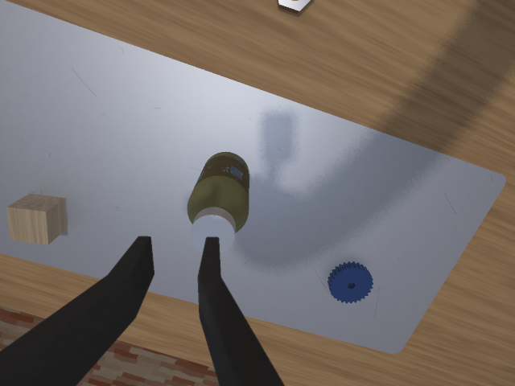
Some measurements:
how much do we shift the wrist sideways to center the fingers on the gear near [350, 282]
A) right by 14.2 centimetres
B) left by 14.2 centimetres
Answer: A
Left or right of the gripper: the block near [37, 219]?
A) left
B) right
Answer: A
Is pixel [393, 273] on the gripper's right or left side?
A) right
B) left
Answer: A
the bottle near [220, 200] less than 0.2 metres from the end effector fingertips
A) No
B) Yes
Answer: B
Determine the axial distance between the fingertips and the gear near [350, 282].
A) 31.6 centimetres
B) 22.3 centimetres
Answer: B
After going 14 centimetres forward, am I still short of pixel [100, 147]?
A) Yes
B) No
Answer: A
